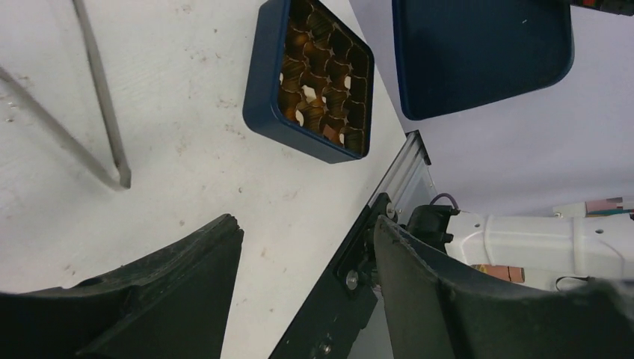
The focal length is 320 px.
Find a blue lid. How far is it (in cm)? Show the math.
Pixel: (485, 50)
Endpoints: (396, 59), (572, 59)
Size in pixels = 572 - 396 = 176 px
Actual size ~ 19.5 cm
Distance = focal length * actual size / size in pixels = 320 * 19.5 / 176 = 35.5 cm
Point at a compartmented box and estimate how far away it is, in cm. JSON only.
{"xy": [306, 108], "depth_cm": 42.7}
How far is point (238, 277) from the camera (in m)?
0.36
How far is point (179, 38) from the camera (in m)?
0.34
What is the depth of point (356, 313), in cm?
51.1
